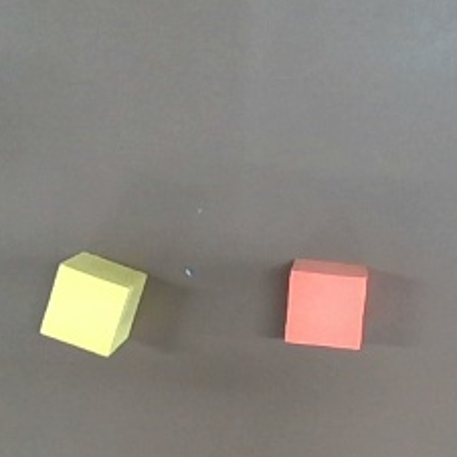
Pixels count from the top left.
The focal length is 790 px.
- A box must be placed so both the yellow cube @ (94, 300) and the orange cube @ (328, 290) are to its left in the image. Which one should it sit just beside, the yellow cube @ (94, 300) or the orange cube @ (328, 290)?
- The orange cube
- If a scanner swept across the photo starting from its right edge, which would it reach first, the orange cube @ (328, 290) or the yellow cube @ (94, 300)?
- The orange cube
